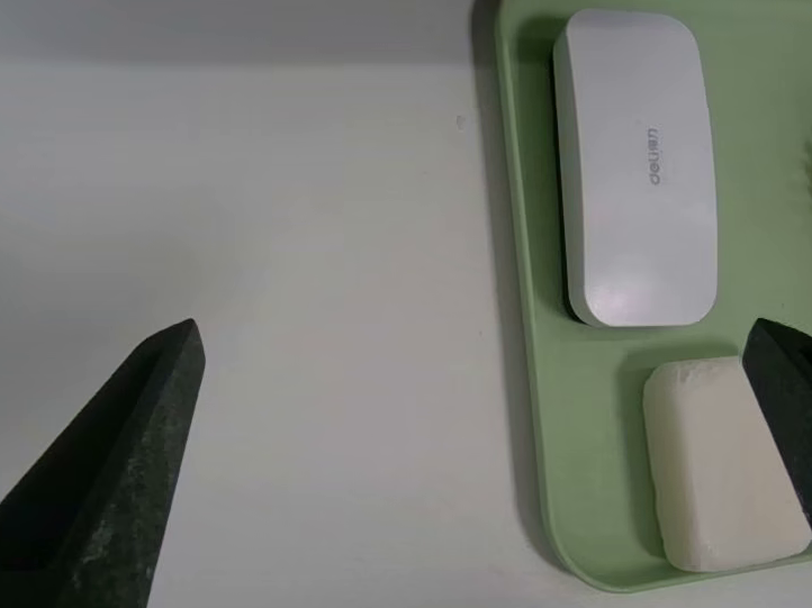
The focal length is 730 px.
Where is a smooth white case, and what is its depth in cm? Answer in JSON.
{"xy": [633, 117], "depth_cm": 28.6}
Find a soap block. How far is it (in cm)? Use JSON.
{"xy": [728, 507], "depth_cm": 28.8}
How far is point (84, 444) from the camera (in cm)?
9.0
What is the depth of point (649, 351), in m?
0.316
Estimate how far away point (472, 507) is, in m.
0.296
